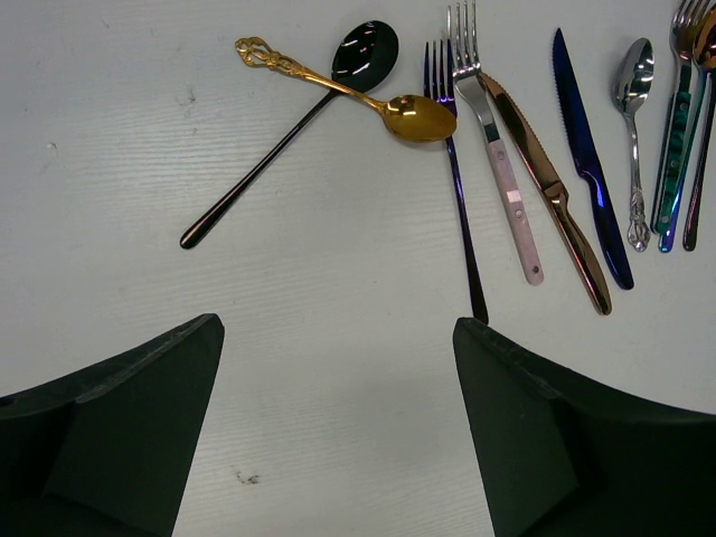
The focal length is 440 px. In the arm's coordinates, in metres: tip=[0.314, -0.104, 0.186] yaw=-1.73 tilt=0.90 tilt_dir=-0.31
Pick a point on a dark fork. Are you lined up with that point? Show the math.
Dark fork: pixel (443, 92)
Going straight down, the gripper lands at: (303, 300)
Offset right in the picture ≈ 0.102 m
Offset up in the picture ≈ 0.154 m
Picture right, in the arm's axes = (cos(yaw), sin(yaw)) = (cos(-1.73), sin(-1.73)) = (-0.159, -0.987)
Picture up, in the arm's axes = (-sin(yaw), cos(yaw)) = (0.987, -0.159)
Move = offset right × picture right + offset up × picture up = 0.102 × (-0.159, -0.987) + 0.154 × (0.987, -0.159) = (0.136, -0.125) m
New position = tip + move = (0.314, -0.104) + (0.136, -0.125) = (0.450, -0.229) m
Length of the move = √(0.136² + (-0.125)²) = 0.185 m
Lined up (within 0.02 m)? 0.185 ≥ 0.02, so no
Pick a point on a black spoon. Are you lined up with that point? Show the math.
Black spoon: pixel (366, 55)
Going straight down, the gripper lands at: (303, 300)
Offset right in the picture ≈ 0.040 m
Offset up in the picture ≈ 0.169 m
Picture right, in the arm's axes = (cos(yaw), sin(yaw)) = (cos(-1.73), sin(-1.73)) = (-0.159, -0.987)
Picture up, in the arm's axes = (-sin(yaw), cos(yaw)) = (0.987, -0.159)
Move = offset right × picture right + offset up × picture up = 0.040 × (-0.159, -0.987) + 0.169 × (0.987, -0.159) = (0.160, -0.066) m
New position = tip + move = (0.314, -0.104) + (0.160, -0.066) = (0.474, -0.170) m
Length of the move = √(0.160² + (-0.066)²) = 0.173 m
Lined up (within 0.02 m)? 0.173 ≥ 0.02, so no
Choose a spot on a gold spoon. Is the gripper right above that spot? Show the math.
Gold spoon: pixel (414, 118)
Going straight down, the gripper lands at: (303, 300)
Offset right in the picture ≈ 0.075 m
Offset up in the picture ≈ 0.130 m
Picture right, in the arm's axes = (cos(yaw), sin(yaw)) = (cos(-1.73), sin(-1.73)) = (-0.159, -0.987)
Picture up, in the arm's axes = (-sin(yaw), cos(yaw)) = (0.987, -0.159)
Move = offset right × picture right + offset up × picture up = 0.075 × (-0.159, -0.987) + 0.130 × (0.987, -0.159) = (0.116, -0.095) m
New position = tip + move = (0.314, -0.104) + (0.116, -0.095) = (0.430, -0.199) m
Length of the move = √(0.116² + (-0.095)²) = 0.150 m
Lined up (within 0.02 m)? 0.150 ≥ 0.02, so no
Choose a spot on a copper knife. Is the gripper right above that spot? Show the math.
Copper knife: pixel (555, 195)
Going straight down, the gripper lands at: (303, 300)
Offset right in the picture ≈ 0.195 m
Offset up in the picture ≈ 0.082 m
Picture right, in the arm's axes = (cos(yaw), sin(yaw)) = (cos(-1.73), sin(-1.73)) = (-0.159, -0.987)
Picture up, in the arm's axes = (-sin(yaw), cos(yaw)) = (0.987, -0.159)
Move = offset right × picture right + offset up × picture up = 0.195 × (-0.159, -0.987) + 0.082 × (0.987, -0.159) = (0.050, -0.206) m
New position = tip + move = (0.314, -0.104) + (0.050, -0.206) = (0.364, -0.310) m
Length of the move = √(0.050² + (-0.206)²) = 0.212 m
Lined up (within 0.02 m)? 0.212 ≥ 0.02, so no
